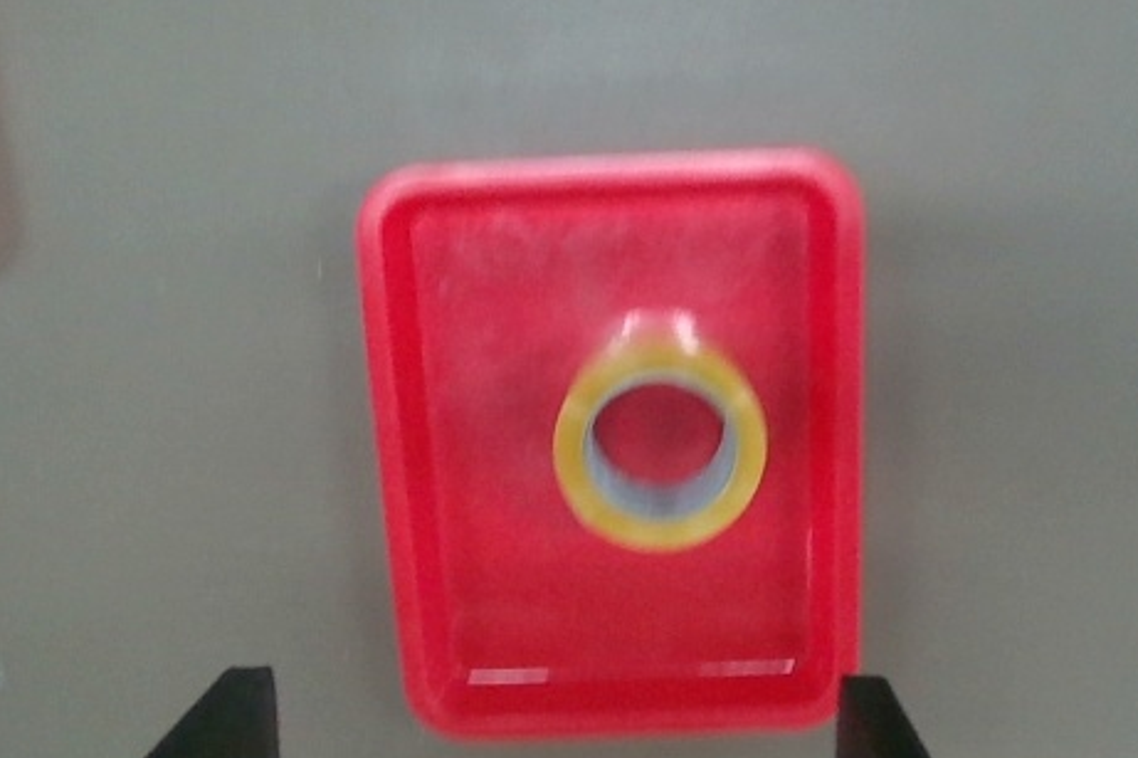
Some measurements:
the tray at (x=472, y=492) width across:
26.4 cm.
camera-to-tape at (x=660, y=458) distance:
55.2 cm.
